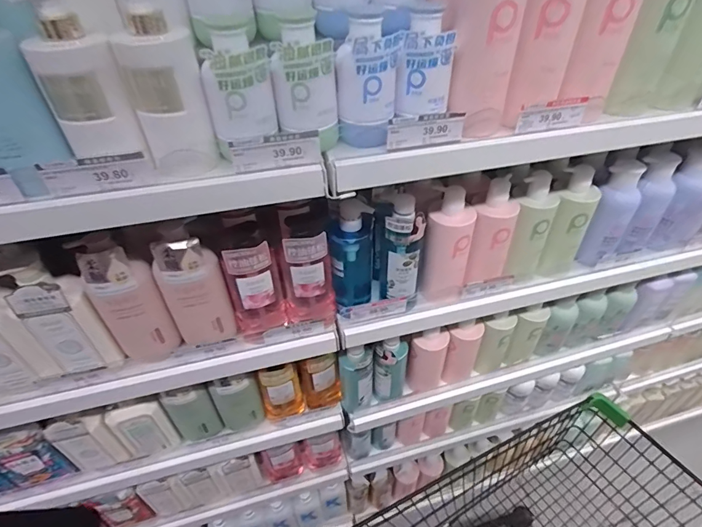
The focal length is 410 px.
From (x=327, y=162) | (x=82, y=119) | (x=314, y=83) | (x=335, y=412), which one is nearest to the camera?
(x=82, y=119)

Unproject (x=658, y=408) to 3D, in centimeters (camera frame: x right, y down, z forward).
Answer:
(107.1, 50.5, 138.0)

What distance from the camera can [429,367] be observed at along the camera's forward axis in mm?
884

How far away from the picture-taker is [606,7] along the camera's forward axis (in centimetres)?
47.1

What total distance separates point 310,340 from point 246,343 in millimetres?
104

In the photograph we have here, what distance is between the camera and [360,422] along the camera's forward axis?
2.959ft

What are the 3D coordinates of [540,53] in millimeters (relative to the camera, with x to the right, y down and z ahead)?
(236, -260, 496)

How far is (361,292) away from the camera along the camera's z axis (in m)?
0.73

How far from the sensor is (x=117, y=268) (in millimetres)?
527

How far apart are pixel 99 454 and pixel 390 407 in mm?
576

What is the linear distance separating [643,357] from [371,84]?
3.970ft

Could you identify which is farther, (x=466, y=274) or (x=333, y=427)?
(x=333, y=427)

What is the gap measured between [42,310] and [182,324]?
0.17 m

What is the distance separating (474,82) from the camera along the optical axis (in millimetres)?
500

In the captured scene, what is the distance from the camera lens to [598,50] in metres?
0.50

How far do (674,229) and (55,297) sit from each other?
41.64 inches

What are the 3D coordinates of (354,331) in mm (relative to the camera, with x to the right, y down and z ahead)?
(6, 118, 707)

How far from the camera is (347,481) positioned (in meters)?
1.17

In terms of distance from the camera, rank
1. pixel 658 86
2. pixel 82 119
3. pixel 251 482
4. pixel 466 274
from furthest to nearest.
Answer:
pixel 251 482
pixel 466 274
pixel 658 86
pixel 82 119

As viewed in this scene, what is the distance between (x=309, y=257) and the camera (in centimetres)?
59.8

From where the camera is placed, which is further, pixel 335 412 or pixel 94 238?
pixel 335 412

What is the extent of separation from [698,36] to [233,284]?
72.0cm

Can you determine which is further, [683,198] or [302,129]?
[683,198]
